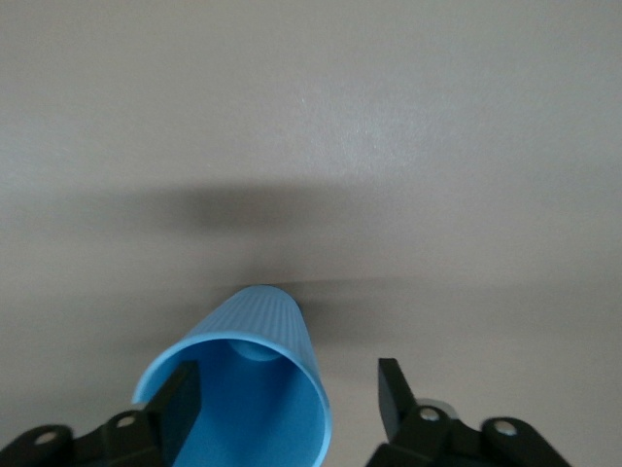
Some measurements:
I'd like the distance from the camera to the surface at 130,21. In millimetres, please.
225 mm.
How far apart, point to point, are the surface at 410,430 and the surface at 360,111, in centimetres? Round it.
19 cm.
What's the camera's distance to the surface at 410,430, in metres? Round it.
0.10 m.
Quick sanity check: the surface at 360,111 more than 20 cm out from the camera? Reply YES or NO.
YES.
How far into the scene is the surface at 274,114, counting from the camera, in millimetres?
236 mm.
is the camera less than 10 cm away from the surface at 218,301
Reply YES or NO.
NO.
